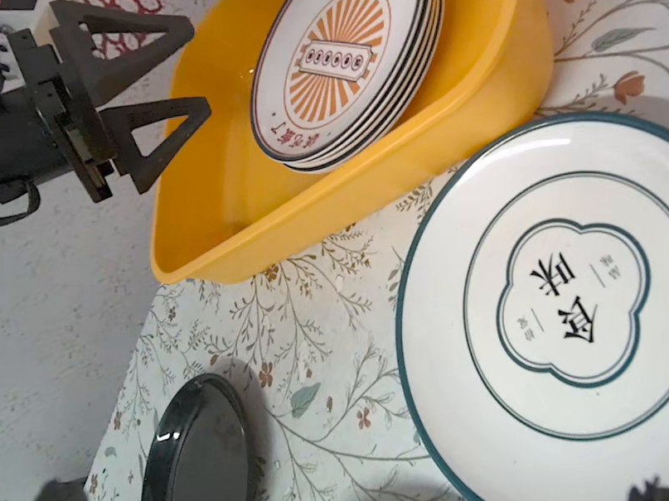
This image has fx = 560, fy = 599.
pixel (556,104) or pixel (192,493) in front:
Pixel (556,104).
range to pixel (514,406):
0.271 meters.
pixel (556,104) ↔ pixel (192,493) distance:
0.375 meters.
